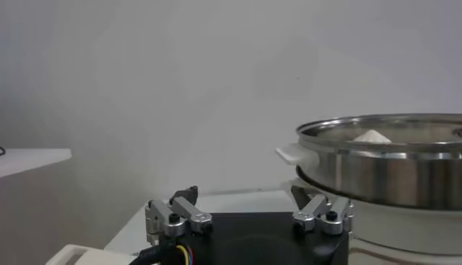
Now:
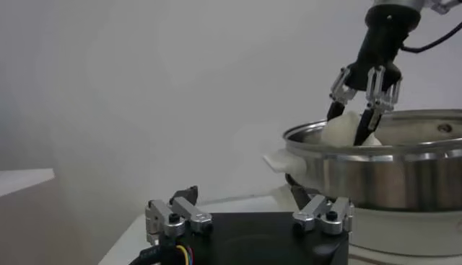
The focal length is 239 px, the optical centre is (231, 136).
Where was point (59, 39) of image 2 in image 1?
[81, 25]
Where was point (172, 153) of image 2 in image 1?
[184, 143]
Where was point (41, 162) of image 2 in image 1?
[57, 144]
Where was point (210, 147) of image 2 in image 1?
[221, 139]
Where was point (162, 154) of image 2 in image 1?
[174, 144]
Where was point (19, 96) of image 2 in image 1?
[39, 80]
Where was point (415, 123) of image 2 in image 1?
[429, 126]
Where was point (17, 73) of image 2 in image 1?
[39, 57]
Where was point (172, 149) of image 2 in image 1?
[184, 139]
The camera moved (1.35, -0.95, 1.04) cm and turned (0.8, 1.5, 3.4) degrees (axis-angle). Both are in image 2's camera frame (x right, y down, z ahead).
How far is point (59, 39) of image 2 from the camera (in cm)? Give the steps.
In image 1: (81, 25)
Lens distortion: small
Corrected for the turn = (81, 25) rotated by (-0.8, -1.5, -3.4) degrees = (67, 36)
Disparity in x = 67 - 59 = 8 px, too small to triangulate
Depth by eye ~ 65.3 cm
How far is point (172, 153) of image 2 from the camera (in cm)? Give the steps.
In image 1: (184, 143)
Lens distortion: small
Corrected for the turn = (184, 143) rotated by (-0.8, -1.5, -3.4) degrees = (178, 149)
Disparity in x = 178 - 172 = 6 px, too small to triangulate
Depth by eye ~ 70.9 cm
